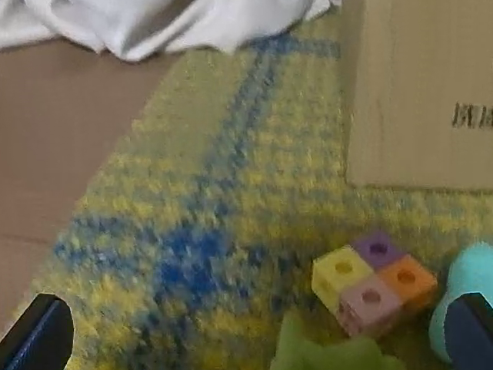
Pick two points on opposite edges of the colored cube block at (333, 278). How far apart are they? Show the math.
Actual size: about 2.6 cm
Edge pixels: (317, 295), (358, 254)
Apparent size = sqrt((358 - 317)^2 + (295 - 254)^2) = 58 px
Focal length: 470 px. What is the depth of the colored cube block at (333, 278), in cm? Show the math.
Distance from the camera = focal length * actual size / apparent size = 470 * 2.6 / 58 = 21.1 cm
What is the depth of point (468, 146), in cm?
24.1
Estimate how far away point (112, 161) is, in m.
0.302
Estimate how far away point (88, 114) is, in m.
0.362
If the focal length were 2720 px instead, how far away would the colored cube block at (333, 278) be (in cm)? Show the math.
Distance from the camera = focal length * actual size / apparent size = 2720 * 2.6 / 58 = 121.9 cm
